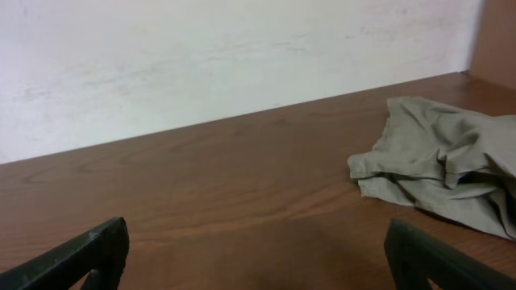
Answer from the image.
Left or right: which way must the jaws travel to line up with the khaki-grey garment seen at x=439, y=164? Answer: right
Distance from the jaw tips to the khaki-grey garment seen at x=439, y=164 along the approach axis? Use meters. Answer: 0.169 meters
